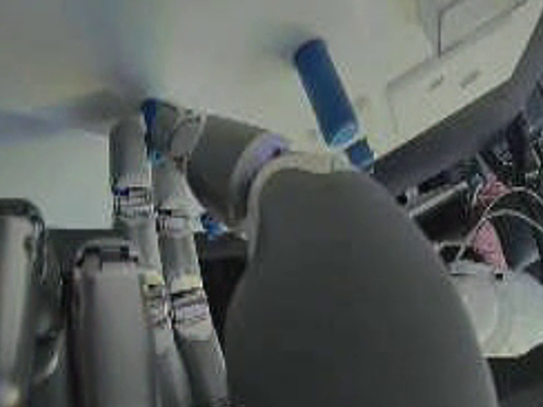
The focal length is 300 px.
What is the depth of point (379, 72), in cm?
17.5
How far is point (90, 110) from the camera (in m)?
0.113
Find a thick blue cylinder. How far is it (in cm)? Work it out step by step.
Location: (334, 116)
Endpoints: (306, 42), (346, 144)
Apparent size = sqrt((346 - 306)^2 + (144 - 42)^2) = 110 px
Physical size ≈ 4.2 cm
Distance = focal length * physical size / apparent size = 300 * 4.2 / 110 = 11.5 cm
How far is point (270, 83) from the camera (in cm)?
15.0
